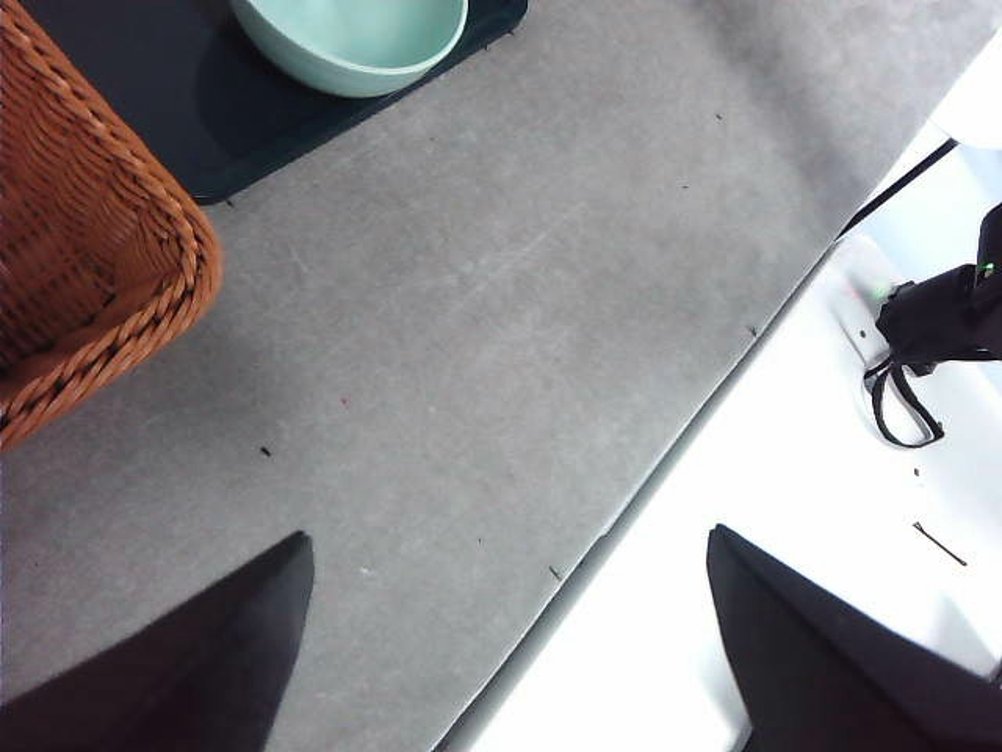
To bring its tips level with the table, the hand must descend 22.7 cm.
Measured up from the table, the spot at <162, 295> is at 6.3 cm.
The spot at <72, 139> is 5.4 cm above the table.
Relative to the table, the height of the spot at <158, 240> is 5.5 cm.
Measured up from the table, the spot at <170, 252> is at 5.8 cm.
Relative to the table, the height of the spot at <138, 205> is 5.6 cm.
